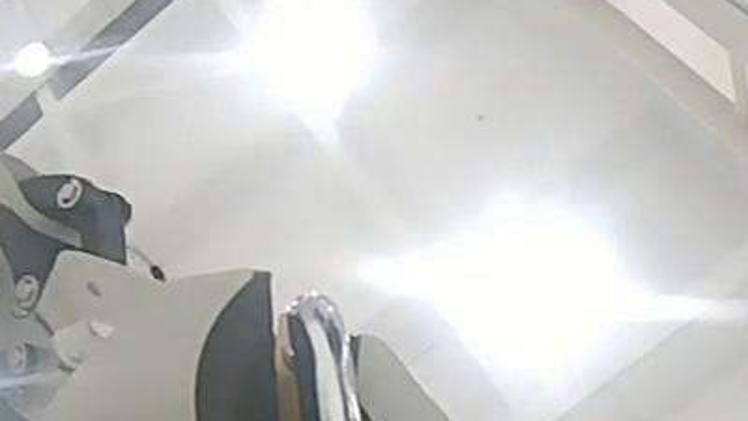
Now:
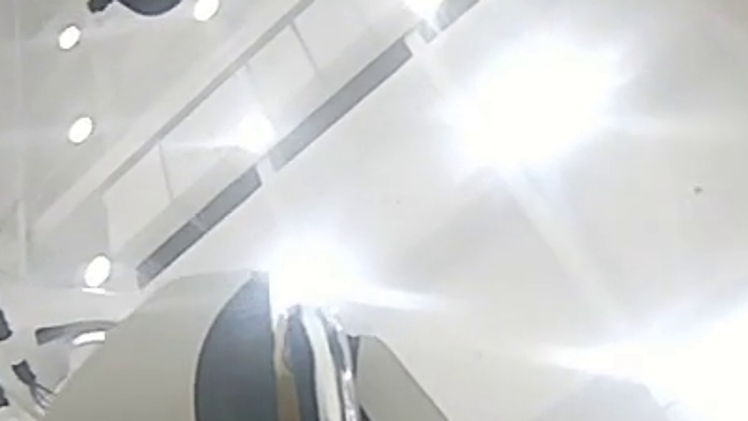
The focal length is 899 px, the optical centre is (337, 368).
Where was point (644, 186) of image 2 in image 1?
[429, 113]
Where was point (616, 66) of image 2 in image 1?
out of view
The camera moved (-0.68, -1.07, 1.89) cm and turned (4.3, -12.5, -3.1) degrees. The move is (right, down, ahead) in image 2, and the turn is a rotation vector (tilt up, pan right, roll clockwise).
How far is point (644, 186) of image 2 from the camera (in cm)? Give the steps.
Same point in image 1: (429, 113)
Lens distortion: small
With the camera's turn undone = (429, 113) rotated by (-4.3, 12.5, 3.1) degrees = (644, 185)
Disparity in y = 185 - 186 = -1 px, too small to triangulate
Estimated depth ≈ 726.3 cm
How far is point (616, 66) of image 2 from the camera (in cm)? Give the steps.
Same point in image 1: out of view, so can't triangulate
Estimated depth ≈ 774.2 cm
